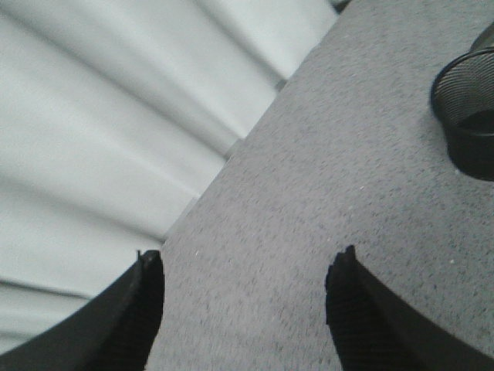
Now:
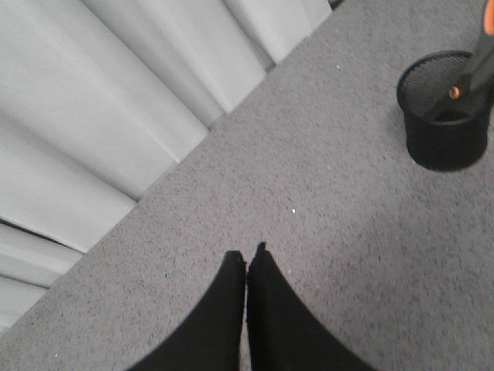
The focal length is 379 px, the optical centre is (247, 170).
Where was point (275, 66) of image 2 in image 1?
[285, 83]
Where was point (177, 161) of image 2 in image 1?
[198, 195]
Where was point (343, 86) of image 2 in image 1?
[364, 95]
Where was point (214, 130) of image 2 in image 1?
[231, 158]
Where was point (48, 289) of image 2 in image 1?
hidden
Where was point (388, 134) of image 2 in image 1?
[422, 143]
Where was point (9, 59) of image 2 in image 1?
[9, 124]
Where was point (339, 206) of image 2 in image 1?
[379, 230]
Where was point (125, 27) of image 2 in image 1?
[125, 70]
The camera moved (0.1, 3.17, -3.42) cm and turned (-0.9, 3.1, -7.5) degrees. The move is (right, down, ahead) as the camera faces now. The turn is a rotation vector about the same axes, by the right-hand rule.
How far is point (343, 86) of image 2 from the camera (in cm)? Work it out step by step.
In image 1: (364, 95)
Lens distortion: small
Without the rotation = (364, 95) rotated by (0.9, -3.1, 7.5) degrees = (351, 104)
Shift in y = 104 − 86 = 18 px
Pixels from centre = 104 − 170 = -66 px
Depth = (focal length × move down − pixels from centre × move ahead) / shift = (379 × 3.17 − (-66) × (-3.42)) / 18 = (1201.43 − 225.72) / 18 = 975.71 / 18 = 54.2 cm
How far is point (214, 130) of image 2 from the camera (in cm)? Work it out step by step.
In image 1: (231, 158)
Lens distortion: small
Without the rotation = (231, 158) rotated by (0.9, -3.1, 7.5) degrees = (213, 149)
Shift in y = 149 − 130 = 19 px
Pixels from centre = 149 − 170 = -21 px
Depth = (focal length × move down − pixels from centre × move ahead) / shift = (379 × 3.17 − (-21) × (-3.42)) / 19 = (1201.43 − 71.82) / 19 = 1129.61 / 19 = 59.5 cm
